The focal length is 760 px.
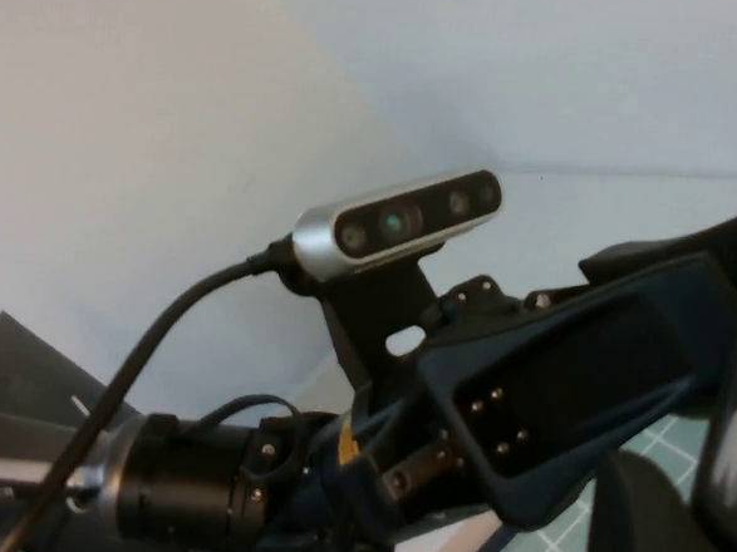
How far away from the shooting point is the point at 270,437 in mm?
335

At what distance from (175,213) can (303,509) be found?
0.917m

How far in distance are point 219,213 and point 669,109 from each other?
2.225 ft

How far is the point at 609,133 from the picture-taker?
892 mm

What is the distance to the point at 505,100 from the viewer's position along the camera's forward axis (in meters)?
0.990

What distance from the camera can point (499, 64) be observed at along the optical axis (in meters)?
0.934

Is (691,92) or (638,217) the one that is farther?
(638,217)

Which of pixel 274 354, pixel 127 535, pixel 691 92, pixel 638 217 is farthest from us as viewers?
pixel 274 354

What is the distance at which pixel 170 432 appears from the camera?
1.124 feet

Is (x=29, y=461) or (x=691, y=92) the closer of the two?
(x=29, y=461)

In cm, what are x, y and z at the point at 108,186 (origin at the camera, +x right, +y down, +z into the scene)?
(-37.9, -13.1, 112.6)

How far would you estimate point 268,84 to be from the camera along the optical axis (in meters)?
1.186

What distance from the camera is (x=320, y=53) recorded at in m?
1.206

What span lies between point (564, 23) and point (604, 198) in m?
0.231

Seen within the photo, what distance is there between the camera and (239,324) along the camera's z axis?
4.048 feet

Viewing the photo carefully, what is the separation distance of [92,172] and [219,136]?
7.52 inches

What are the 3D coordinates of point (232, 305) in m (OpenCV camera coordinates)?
(-0.218, 0.047, 1.223)

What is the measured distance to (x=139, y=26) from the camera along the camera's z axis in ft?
3.619

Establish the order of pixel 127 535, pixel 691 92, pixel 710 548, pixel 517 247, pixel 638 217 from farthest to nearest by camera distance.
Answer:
pixel 517 247, pixel 638 217, pixel 691 92, pixel 127 535, pixel 710 548

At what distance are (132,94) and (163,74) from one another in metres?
0.054

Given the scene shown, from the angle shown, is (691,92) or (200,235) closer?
(691,92)

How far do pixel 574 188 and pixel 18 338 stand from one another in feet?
2.273

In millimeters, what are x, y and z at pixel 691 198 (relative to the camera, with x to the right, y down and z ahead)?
(335, -80, 797)
